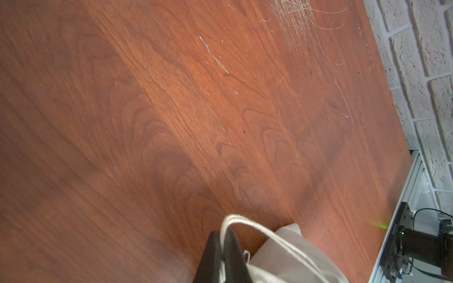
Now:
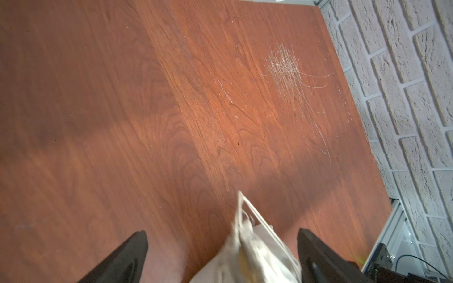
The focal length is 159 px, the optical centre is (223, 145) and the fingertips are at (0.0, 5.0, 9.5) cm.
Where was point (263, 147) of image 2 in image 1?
[276, 128]
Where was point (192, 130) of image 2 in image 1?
[176, 128]
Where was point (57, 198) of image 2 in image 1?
out of view
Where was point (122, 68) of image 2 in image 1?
[25, 44]
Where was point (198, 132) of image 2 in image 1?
[185, 129]
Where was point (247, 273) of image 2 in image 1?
out of view
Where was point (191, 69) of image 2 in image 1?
[154, 26]
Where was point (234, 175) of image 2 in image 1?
[244, 176]
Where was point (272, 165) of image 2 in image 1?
[290, 149]
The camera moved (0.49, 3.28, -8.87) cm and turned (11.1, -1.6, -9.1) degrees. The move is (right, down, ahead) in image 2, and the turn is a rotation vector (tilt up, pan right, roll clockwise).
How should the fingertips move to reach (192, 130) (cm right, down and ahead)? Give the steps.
Same point in image 1: (176, 128)
Lens distortion: small
With the camera's turn undone = (176, 128) rotated by (-11.1, 1.6, 9.1) degrees = (182, 152)
Disparity in y = 152 − 130 = 22 px
Pixels from centre = 152 − 145 = 7 px
Depth = (focal length × move down − pixels from centre × move ahead) ÷ disparity = (159 × 3.28 − 7 × (-8.87)) ÷ 22 = (521.52 − (-62.09)) ÷ 22 = 583.61 ÷ 22 = 26.5 cm
Right of the camera ≈ -5.0 cm
Down from the camera ≈ -2.4 cm
From the fingertips = (right, down, depth) − fingertips = (-5.0, -2.4, 26.5) − (0.0, 5.0, 9.5) = (-5.0, -7.4, 17.0) cm
Between the fingers? no
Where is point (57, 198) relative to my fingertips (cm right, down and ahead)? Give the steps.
Same point in image 1: out of view, so can't triangulate
Estimated depth ≈ 18.3 cm
Right of the camera ≈ -19.1 cm
Down from the camera ≈ 5.7 cm
From the fingertips = (right, down, depth) − fingertips = (-19.1, 5.7, 18.3) − (0.0, 5.0, 9.5) = (-19.1, 0.7, 8.8) cm
Between the fingers? no
